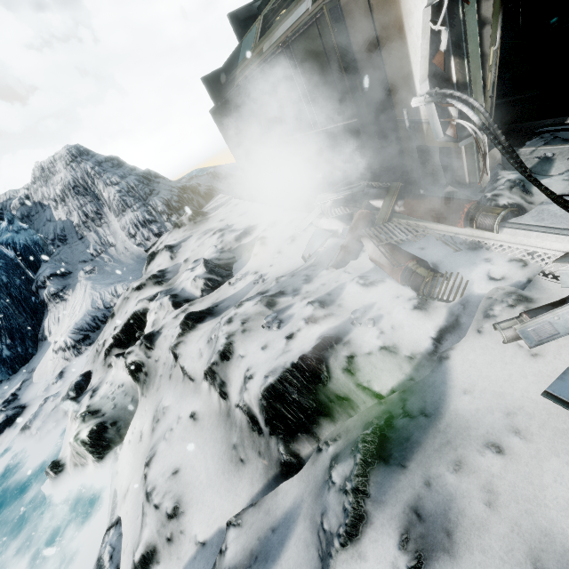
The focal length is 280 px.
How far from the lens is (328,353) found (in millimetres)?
2895

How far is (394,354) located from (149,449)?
3491 millimetres

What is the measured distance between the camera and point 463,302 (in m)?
2.83

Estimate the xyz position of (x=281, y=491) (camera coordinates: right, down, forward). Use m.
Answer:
(-0.03, 1.87, 2.57)

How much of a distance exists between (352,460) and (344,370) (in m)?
0.84

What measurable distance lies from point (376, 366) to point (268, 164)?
7273 mm

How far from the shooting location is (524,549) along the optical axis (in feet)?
5.05

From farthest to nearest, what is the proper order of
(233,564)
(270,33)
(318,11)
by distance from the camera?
(270,33) → (318,11) → (233,564)

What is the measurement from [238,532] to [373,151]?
212 inches

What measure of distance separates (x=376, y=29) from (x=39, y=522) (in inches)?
338

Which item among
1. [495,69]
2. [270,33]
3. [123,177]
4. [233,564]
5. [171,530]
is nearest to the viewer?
[233,564]

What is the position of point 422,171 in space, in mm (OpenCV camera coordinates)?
(1862, -1527, 3832)

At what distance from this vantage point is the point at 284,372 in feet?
8.90

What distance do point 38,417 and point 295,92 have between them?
899cm

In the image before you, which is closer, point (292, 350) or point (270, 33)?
point (292, 350)

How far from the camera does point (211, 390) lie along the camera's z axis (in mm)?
3518

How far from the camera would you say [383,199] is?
14.4 ft

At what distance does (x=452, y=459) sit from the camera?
1979 mm

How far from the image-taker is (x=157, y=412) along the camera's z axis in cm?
417

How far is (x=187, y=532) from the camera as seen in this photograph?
9.22 feet

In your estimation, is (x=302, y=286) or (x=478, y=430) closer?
(x=478, y=430)

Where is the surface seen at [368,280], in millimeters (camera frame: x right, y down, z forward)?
(1019, -49, 3451)
